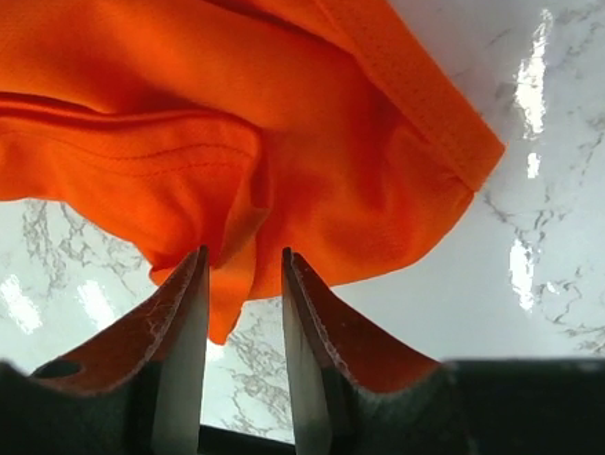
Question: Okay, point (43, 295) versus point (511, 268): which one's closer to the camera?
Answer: point (511, 268)

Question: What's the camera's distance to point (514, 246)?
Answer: 193 millimeters

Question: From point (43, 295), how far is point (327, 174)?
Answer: 213 millimeters

